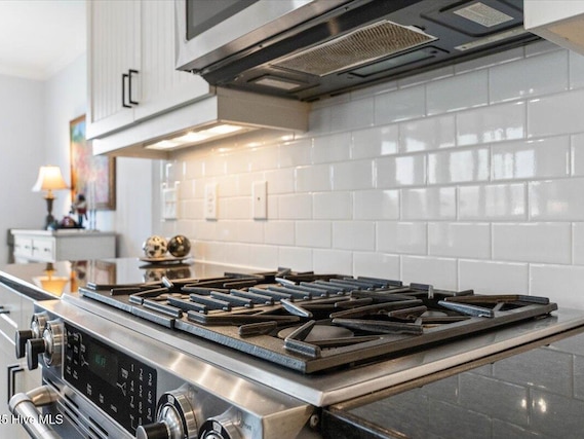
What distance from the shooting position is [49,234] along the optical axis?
329cm

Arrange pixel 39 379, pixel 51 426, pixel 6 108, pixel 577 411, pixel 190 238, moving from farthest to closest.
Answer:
pixel 6 108 > pixel 190 238 > pixel 39 379 > pixel 51 426 > pixel 577 411

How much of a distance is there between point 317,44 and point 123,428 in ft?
2.61

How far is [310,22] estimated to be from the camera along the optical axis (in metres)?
1.00

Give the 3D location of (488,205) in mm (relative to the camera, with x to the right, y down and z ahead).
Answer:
(435, -32, 1152)

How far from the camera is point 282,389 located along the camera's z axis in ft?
1.82

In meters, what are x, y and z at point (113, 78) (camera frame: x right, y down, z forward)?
(-0.67, -0.53, 1.97)

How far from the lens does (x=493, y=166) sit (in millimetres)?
1139

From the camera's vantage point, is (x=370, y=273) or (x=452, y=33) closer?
(x=452, y=33)

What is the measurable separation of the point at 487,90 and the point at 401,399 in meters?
0.85

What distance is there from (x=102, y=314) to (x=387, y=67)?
84 cm

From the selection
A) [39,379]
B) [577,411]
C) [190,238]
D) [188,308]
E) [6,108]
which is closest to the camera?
[577,411]

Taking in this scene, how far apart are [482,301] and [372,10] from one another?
56 centimetres

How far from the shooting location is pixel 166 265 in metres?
2.02

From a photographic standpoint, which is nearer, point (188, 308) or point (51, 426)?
point (188, 308)

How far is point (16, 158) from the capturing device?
5.08 m

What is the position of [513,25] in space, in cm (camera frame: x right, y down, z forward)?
(41, -36, 96)

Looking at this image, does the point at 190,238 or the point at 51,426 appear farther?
the point at 190,238

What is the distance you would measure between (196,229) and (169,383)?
1555mm

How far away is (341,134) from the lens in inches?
59.2

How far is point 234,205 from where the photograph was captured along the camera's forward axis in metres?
1.95

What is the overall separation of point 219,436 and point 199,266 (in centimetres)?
145

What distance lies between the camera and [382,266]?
139cm
